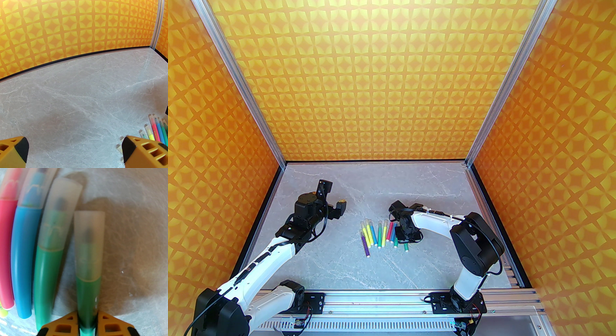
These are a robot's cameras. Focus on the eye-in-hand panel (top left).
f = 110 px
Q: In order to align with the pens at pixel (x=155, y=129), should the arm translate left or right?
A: Right.
